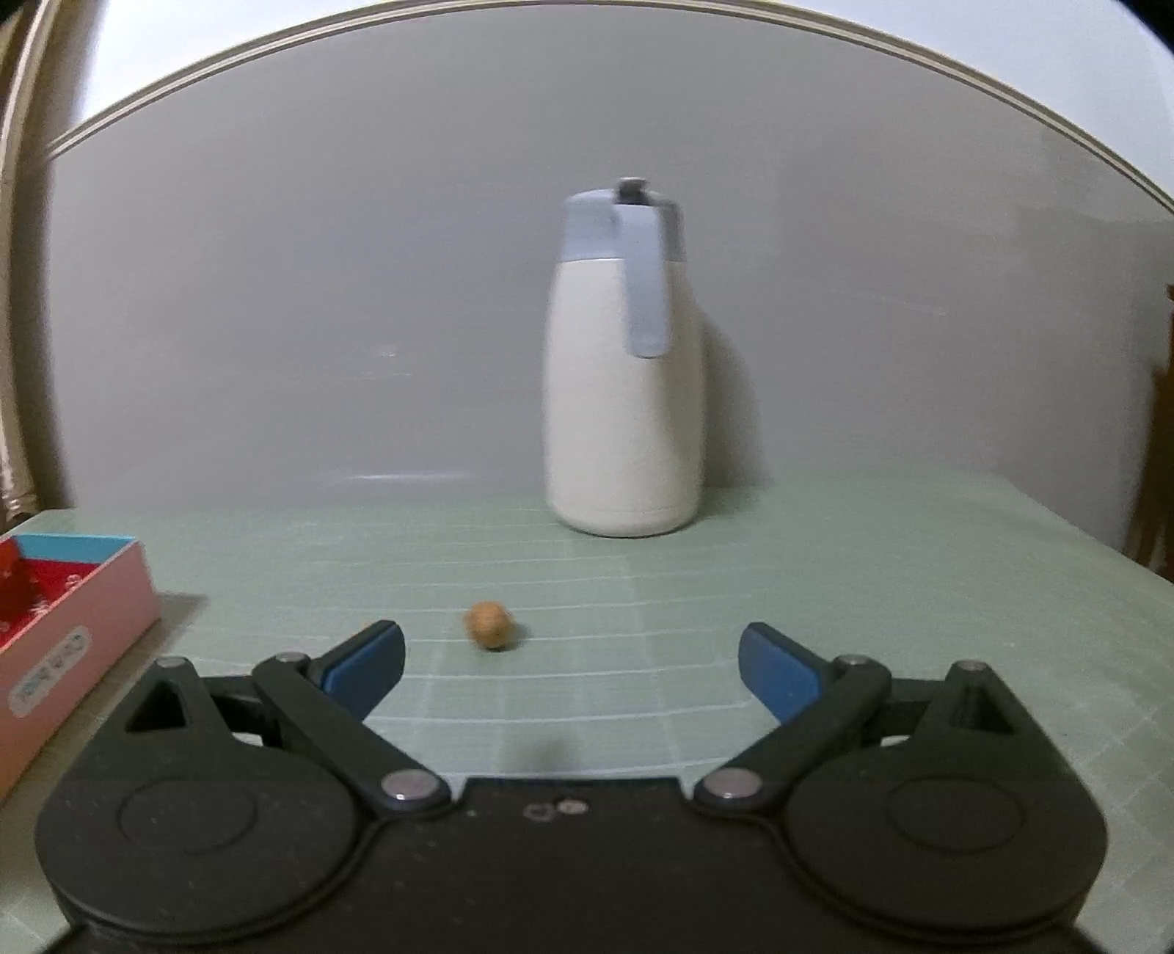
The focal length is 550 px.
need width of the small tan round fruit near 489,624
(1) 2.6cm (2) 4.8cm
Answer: (1) 2.6cm
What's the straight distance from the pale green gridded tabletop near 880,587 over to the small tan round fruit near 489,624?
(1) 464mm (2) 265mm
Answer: (2) 265mm
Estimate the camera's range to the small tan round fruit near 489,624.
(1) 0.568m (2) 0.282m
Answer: (2) 0.282m
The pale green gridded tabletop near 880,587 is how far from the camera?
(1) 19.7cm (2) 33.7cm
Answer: (2) 33.7cm
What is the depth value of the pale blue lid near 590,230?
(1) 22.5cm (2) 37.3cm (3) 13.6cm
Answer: (2) 37.3cm
